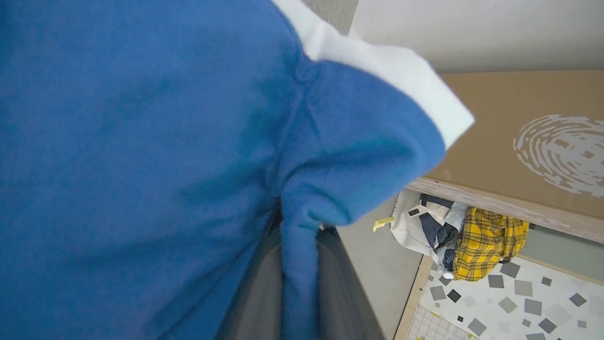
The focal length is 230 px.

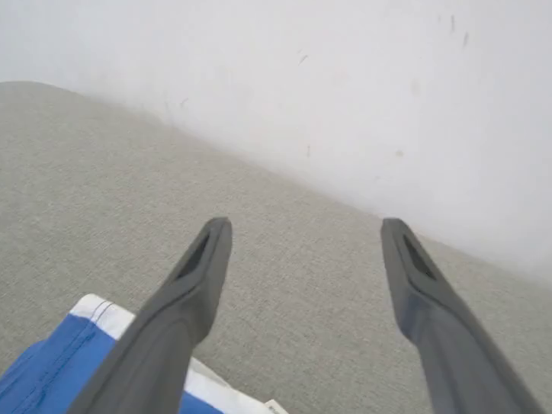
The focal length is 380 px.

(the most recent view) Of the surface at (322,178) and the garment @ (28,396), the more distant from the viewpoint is the surface at (322,178).
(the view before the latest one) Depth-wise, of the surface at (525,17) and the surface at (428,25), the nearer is the surface at (525,17).
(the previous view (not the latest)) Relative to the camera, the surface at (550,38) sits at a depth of thirty-three centimetres.
